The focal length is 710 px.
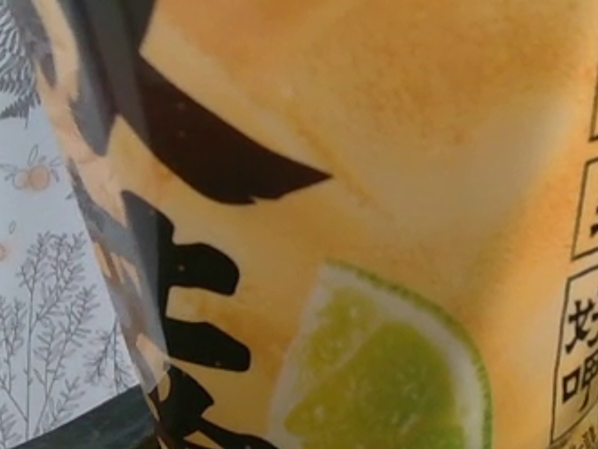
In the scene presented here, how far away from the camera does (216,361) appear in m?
0.067

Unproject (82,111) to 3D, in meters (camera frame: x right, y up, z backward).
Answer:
(-0.017, 0.009, -0.061)

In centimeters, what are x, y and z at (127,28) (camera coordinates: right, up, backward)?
(-1.2, 1.4, -5.3)

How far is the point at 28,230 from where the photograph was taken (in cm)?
37.8

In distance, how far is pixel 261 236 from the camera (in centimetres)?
5.8

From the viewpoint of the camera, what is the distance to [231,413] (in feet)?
0.230

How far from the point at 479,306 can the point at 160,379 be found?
0.034m

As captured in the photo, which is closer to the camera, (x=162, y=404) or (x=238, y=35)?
(x=238, y=35)

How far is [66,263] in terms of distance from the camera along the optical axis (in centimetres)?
37.0

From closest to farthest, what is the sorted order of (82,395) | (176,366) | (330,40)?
(330,40)
(176,366)
(82,395)

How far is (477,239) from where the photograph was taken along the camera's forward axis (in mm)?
56

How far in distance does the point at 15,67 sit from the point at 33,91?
1.8 cm

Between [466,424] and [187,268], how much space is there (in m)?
0.030

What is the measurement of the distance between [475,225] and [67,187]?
348mm

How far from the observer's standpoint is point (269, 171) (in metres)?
0.055

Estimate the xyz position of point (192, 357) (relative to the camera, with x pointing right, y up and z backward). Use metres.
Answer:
(-0.010, -0.013, -0.068)

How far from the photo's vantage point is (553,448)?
71 mm

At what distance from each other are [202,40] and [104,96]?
1.1 centimetres

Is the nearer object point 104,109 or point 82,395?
point 104,109

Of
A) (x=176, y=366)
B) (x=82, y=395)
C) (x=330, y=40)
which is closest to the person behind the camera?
(x=330, y=40)

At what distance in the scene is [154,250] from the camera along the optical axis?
0.208 ft

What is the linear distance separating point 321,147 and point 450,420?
3.0 centimetres
